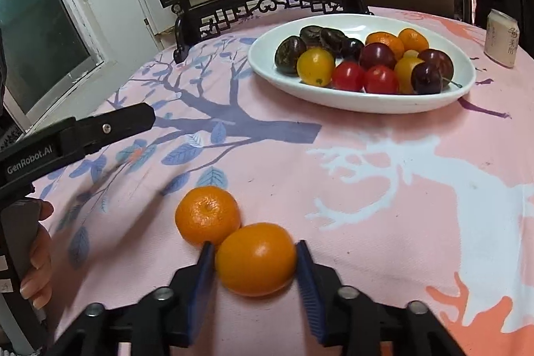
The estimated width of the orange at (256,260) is 0.039m.
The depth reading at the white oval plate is 0.275m.
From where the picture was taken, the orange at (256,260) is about 0.103m away.
